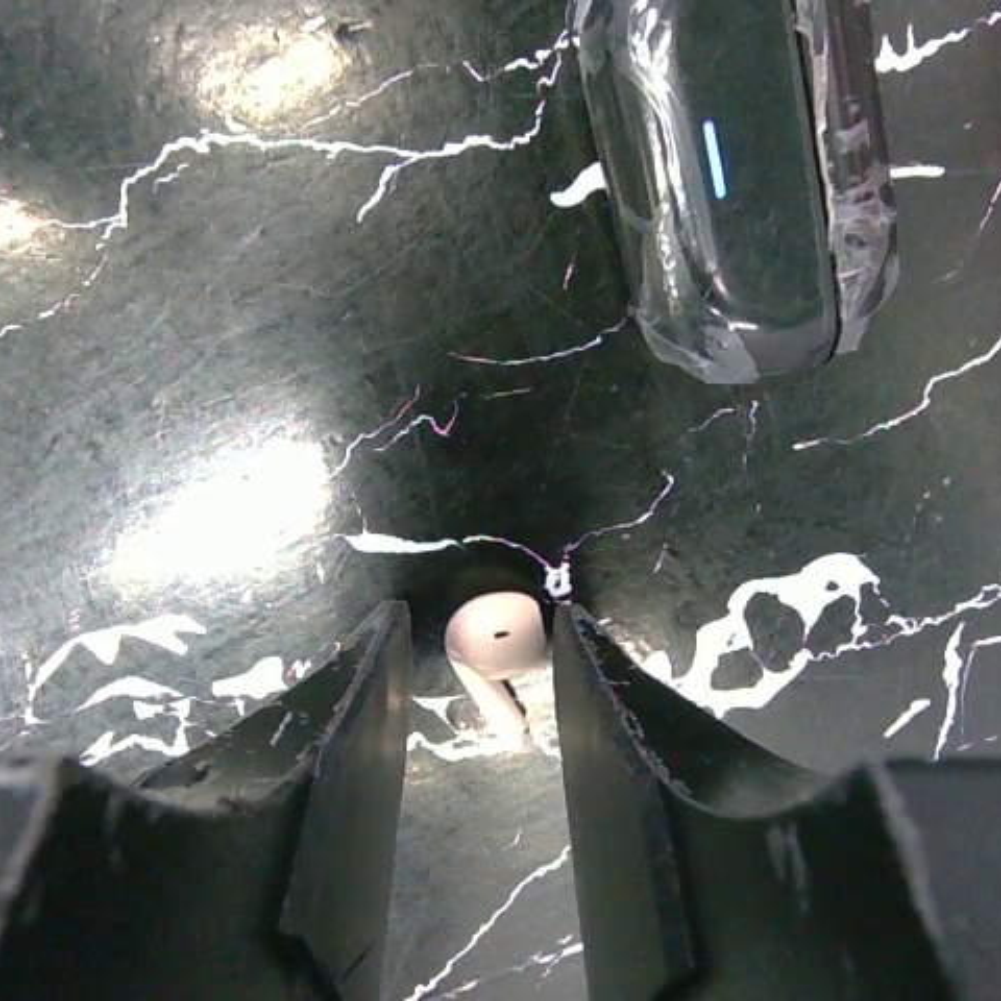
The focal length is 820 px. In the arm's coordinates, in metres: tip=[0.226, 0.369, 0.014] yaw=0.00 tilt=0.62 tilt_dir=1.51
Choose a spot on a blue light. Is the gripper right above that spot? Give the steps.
Blue light: at (714, 151)
Spot straight below the gripper: (478, 615)
Error right in the image ~ 0.031 m
Error up in the image ~ 0.075 m
Image right, in the arm's axes = (cos(yaw), sin(yaw)) = (cos(0.00), sin(0.00)) = (1.000, 0.000)
Image up, in the arm's axes = (-sin(yaw), cos(yaw)) = (0.000, 1.000)
Move = error right * image right + error up * image up = 0.031 * (1.000, 0.000) + 0.075 * (0.000, 1.000) = (0.031, 0.075) m
New position = tip + move = (0.226, 0.369) + (0.031, 0.075) = (0.257, 0.444) m
Length of the move = sqrt(0.031**2 + 0.075**2) = 0.081 m
Lined up (within 0.02 m)? 0.081 >= 0.02, so no
